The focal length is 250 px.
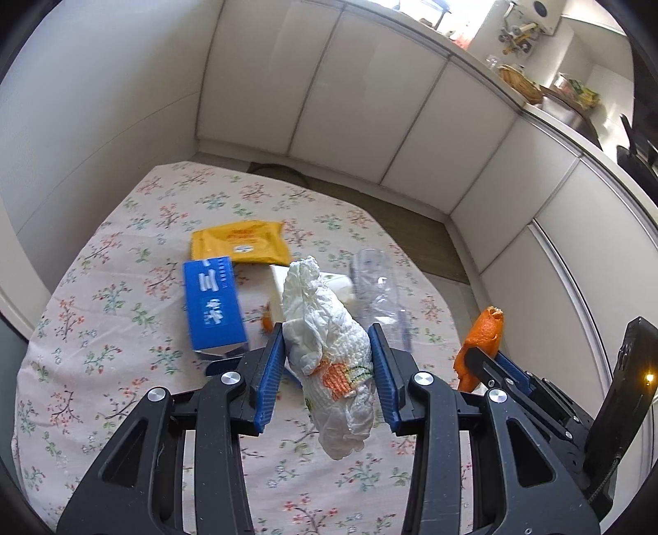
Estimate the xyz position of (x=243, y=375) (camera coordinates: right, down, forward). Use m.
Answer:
(-0.030, 0.037, 0.079)

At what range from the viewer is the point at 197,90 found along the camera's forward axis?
0.65m

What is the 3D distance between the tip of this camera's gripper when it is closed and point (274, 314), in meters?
0.13

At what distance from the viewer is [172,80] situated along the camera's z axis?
46.3cm

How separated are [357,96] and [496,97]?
1.871 ft

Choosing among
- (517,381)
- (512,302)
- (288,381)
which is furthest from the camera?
(512,302)

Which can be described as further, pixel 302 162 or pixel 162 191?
pixel 302 162

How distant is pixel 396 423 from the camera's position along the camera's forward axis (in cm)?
6.3

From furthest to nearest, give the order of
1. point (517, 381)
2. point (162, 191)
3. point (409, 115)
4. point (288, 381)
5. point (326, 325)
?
point (409, 115) → point (162, 191) → point (288, 381) → point (517, 381) → point (326, 325)

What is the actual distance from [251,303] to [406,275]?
26.3 cm

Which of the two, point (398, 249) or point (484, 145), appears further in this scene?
point (484, 145)

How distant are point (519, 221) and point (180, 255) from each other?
3.223 feet

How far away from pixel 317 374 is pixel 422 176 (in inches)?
41.80

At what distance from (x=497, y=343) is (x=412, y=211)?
106.0cm

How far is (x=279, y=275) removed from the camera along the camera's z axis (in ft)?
0.81

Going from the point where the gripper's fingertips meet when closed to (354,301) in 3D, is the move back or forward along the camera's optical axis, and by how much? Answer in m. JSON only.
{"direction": "forward", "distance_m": 0.137}

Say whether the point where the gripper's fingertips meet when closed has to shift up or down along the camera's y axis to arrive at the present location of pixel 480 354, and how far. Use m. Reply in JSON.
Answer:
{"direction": "down", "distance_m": 0.029}

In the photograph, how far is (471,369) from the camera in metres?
0.16

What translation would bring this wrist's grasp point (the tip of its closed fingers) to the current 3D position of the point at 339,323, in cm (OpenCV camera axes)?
(0.5, -1.2, -2.5)

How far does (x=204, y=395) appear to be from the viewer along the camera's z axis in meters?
0.06

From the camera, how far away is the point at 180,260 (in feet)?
0.94

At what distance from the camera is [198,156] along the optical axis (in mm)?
881

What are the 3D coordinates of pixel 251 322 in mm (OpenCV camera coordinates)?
(-90, 61, 280)

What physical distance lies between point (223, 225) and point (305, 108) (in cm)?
67.7

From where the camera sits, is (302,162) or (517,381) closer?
(517,381)

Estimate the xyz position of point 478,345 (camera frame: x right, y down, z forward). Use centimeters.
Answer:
(11.5, 5.9, 16.6)

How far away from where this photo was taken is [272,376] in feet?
0.28
